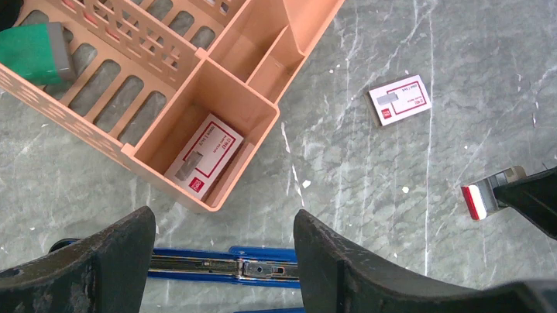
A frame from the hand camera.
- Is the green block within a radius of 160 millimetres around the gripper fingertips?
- Nope.
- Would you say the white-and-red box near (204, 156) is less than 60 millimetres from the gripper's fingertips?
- Nope.
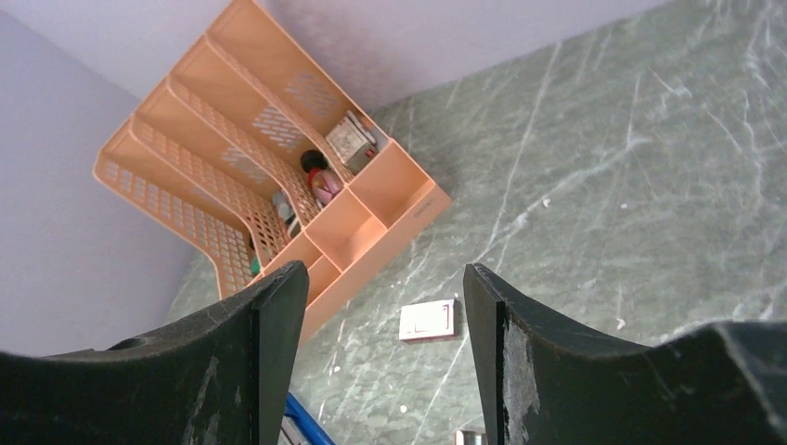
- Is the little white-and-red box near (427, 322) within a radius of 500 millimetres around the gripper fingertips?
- Yep.
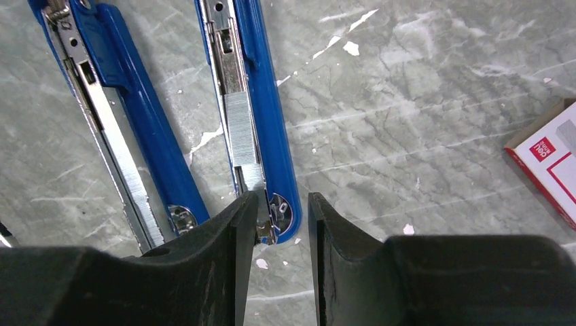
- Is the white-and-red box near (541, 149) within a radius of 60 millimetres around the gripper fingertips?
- Nope.
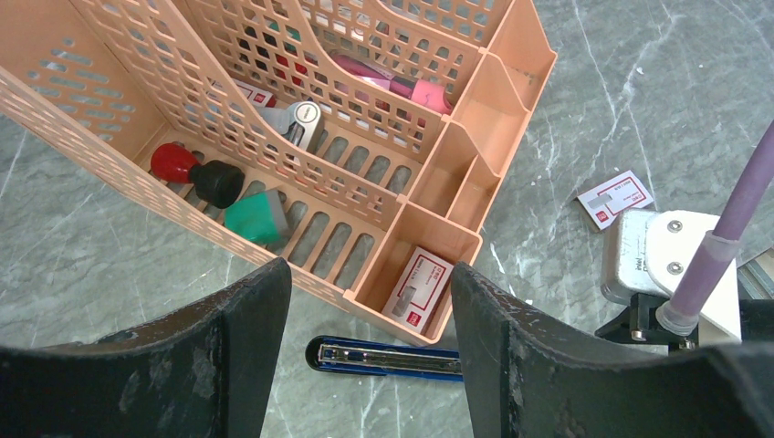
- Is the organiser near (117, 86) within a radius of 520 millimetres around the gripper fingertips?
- Yep.
